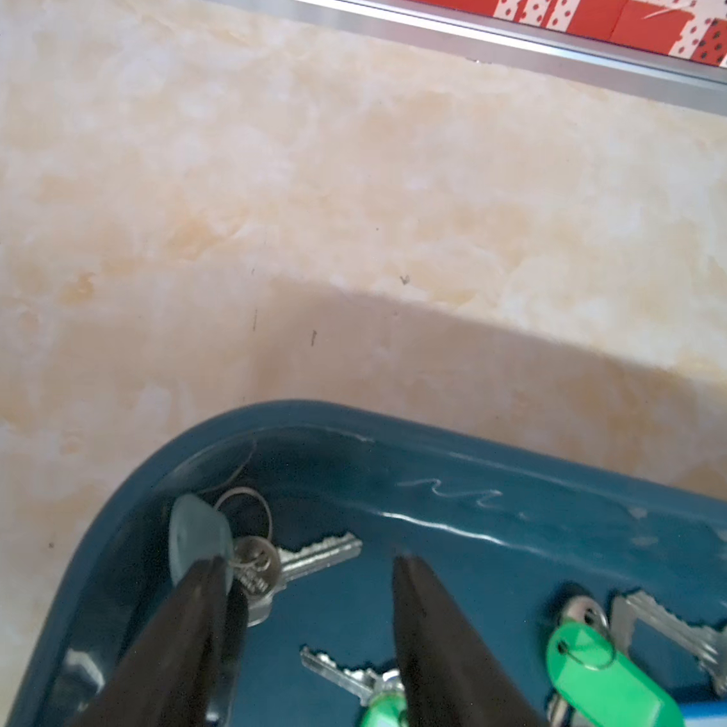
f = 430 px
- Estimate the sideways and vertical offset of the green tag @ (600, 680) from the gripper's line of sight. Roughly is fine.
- Right 4 inches / down 3 inches.
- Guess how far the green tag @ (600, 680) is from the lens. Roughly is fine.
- 5 inches.
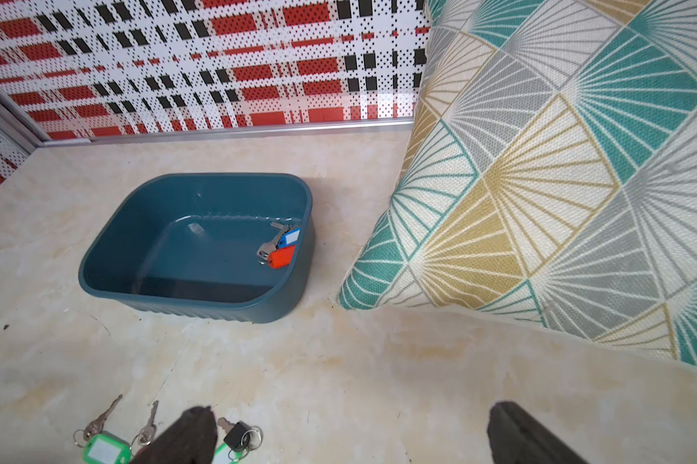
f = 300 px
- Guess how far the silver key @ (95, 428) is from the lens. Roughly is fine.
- 11 inches.
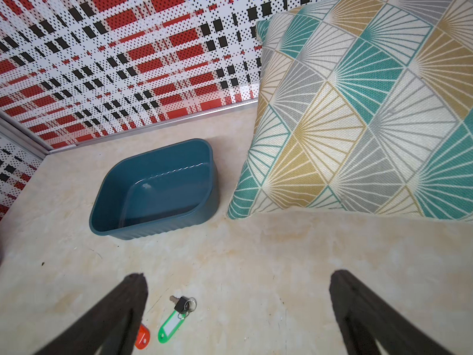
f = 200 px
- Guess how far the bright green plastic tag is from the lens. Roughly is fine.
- 12 inches.
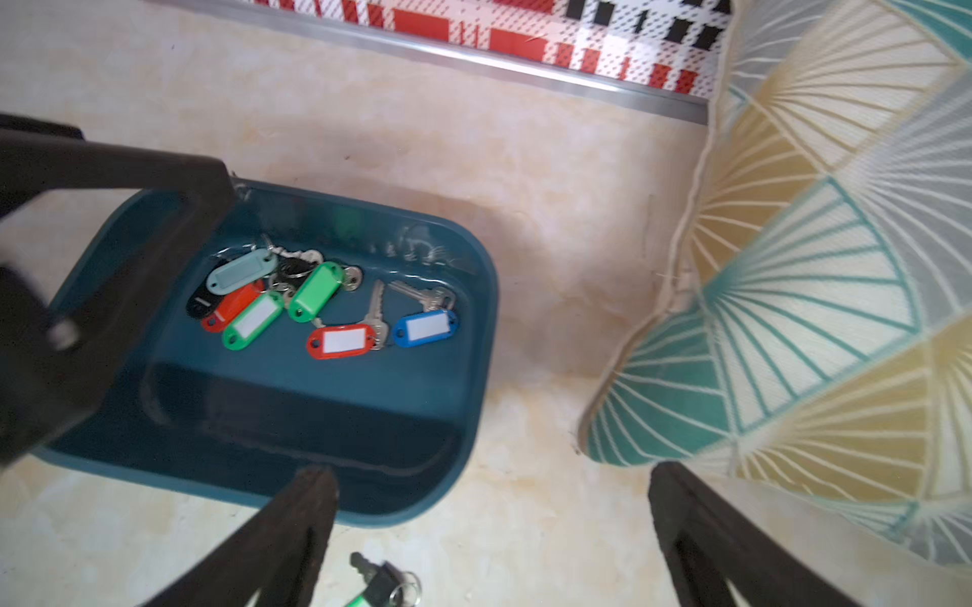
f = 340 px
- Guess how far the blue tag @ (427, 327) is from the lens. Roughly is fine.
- 10 inches.
